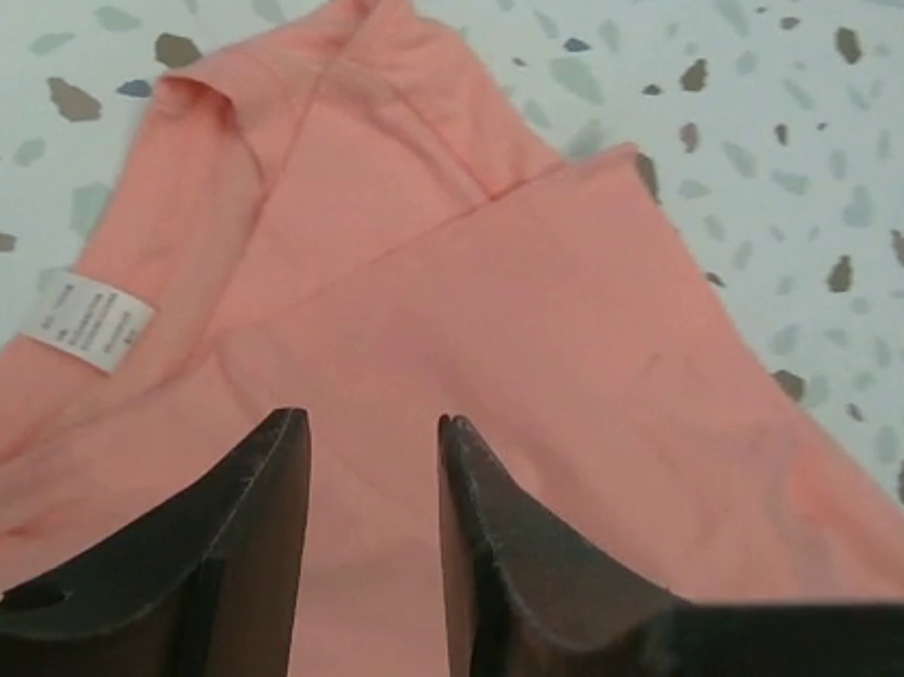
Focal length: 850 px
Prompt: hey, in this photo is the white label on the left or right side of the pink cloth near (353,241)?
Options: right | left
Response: left

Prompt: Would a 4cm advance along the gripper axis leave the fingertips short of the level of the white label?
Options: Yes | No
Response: Yes

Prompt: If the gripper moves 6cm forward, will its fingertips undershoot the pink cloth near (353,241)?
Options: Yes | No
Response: Yes

